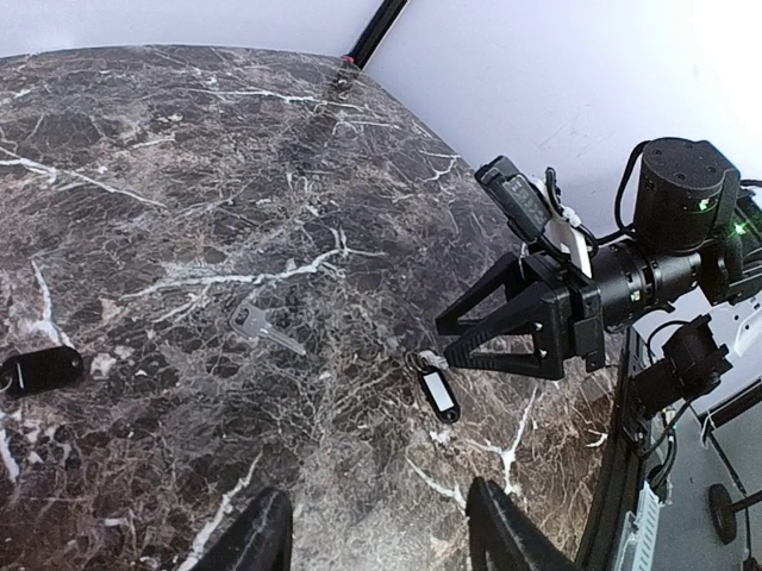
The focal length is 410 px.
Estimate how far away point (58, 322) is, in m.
0.179
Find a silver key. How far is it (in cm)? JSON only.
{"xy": [250, 324], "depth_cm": 25.1}
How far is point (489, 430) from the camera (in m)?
0.303
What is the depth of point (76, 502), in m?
0.135
